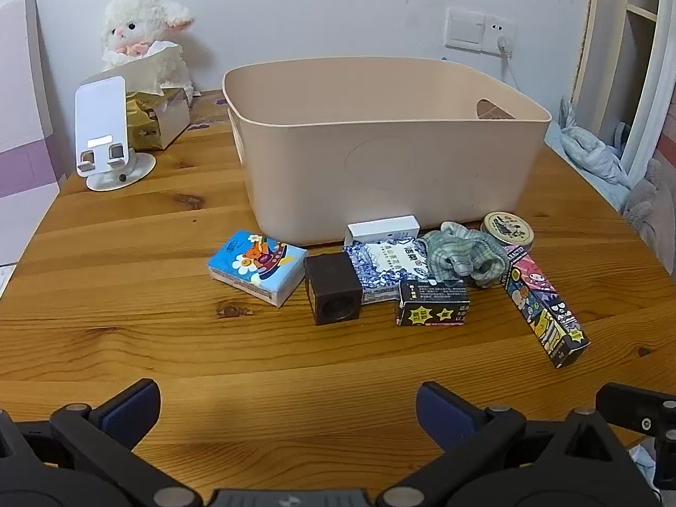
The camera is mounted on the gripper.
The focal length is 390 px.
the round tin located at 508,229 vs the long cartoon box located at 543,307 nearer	The long cartoon box.
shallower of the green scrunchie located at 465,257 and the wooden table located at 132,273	The green scrunchie.
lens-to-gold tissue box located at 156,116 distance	458 mm.
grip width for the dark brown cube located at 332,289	36 mm.
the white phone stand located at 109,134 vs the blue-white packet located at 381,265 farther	The white phone stand.
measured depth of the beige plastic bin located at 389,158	266 mm.
